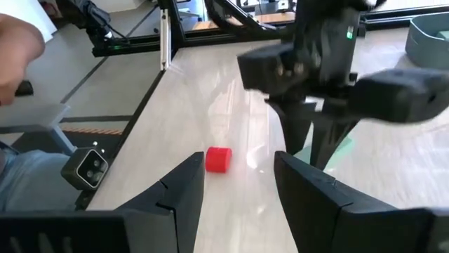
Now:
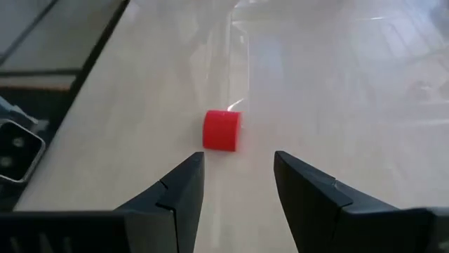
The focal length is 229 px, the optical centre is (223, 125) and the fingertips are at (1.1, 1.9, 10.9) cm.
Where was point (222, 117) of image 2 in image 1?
[217, 150]
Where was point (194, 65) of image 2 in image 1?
[207, 115]
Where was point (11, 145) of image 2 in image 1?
[92, 164]
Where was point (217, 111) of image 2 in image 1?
[214, 147]
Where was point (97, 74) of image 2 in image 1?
[142, 119]
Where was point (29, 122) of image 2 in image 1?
[101, 151]
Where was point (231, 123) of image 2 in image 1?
[223, 154]
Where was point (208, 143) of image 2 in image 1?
[209, 167]
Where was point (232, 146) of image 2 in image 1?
[223, 170]
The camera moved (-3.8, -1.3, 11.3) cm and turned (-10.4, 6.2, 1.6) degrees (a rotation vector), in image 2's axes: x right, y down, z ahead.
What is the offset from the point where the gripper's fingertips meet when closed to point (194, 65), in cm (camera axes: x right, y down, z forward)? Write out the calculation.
In image 1: (207, 115)
Lens distortion: small
Corrected for the turn = (207, 115) rotated by (10.4, -6.2, -1.6) degrees = (180, 73)
Shift in x = 180 - 194 = -14 px
Pixels from centre = 180 - 223 = -43 px
Depth = (focal length * move right - pixels from centre * move ahead) / shift = (229 * (-3.8) - (-43) * 11.3) / (-14) = (-870.2 - (-485.9)) / (-14) = -384.3 / (-14) = 27.4 cm
Right of the camera = (x - centre x) * depth / focal length = (194 - 223) * 27.4 / 229 = -3.5 cm
Down from the camera = (y - centre y) * depth / focal length = (65 - 125) * 27.4 / 229 = -7.2 cm
Offset = (right, down, depth) - fingertips = (-3.5, -7.2, 27.4) - (1.1, 1.9, 10.9) = (-4.6, -9.1, 16.5) cm
Would closing now pinch that exact spot? no
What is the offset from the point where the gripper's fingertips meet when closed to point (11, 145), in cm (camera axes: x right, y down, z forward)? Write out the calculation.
In image 1: (92, 164)
Lens distortion: small
Corrected for the turn = (92, 164) rotated by (10.4, -6.2, -1.6) degrees = (60, 127)
Shift in x = 60 - 11 = 49 px
Pixels from centre = 60 - 223 = -163 px
Depth = (focal length * move right - pixels from centre * move ahead) / shift = (229 * (-3.8) - (-163) * 11.3) / 49 = (-870.2 - (-1841.9)) / 49 = 971.7 / 49 = 19.8 cm
Right of the camera: about -18.6 cm
Down from the camera: about 1.7 cm
Offset = (right, down, depth) - fingertips = (-18.6, 1.7, 19.8) - (1.1, 1.9, 10.9) = (-19.7, -0.2, 8.9) cm
Would closing now pinch that exact spot? no
